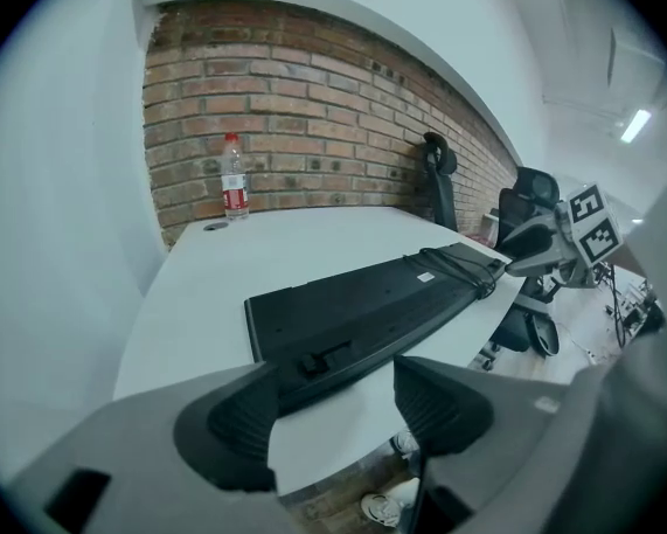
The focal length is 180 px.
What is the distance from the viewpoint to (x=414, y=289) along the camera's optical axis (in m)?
0.200

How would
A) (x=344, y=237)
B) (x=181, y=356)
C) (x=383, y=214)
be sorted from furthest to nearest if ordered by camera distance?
1. (x=383, y=214)
2. (x=344, y=237)
3. (x=181, y=356)

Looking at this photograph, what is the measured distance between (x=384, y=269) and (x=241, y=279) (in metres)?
0.198

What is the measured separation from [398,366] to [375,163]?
2.424ft

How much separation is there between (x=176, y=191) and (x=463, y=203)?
1.577 metres

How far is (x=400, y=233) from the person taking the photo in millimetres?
451

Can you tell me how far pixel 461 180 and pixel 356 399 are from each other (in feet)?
4.545

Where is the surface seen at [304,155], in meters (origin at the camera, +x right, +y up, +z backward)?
(-0.091, 0.354, -0.513)

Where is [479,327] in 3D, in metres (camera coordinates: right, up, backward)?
(0.180, -0.072, -0.175)

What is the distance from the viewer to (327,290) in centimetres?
19.1

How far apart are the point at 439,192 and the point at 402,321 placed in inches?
22.45

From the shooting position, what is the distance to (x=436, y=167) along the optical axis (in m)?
0.594

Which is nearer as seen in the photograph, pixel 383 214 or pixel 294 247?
pixel 294 247

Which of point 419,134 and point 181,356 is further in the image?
point 419,134

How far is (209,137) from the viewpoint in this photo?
0.361m

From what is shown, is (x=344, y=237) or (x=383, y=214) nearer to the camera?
(x=344, y=237)

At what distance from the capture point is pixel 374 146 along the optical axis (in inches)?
23.85

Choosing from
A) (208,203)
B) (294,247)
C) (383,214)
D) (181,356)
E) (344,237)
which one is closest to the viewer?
(181,356)

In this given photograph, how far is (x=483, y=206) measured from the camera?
1321mm

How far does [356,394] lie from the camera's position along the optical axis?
116 mm

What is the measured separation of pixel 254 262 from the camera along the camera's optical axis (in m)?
0.270

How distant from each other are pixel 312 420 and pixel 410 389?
75 mm

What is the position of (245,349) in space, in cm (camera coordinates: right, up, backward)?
(-7.9, -7.4, -14.0)
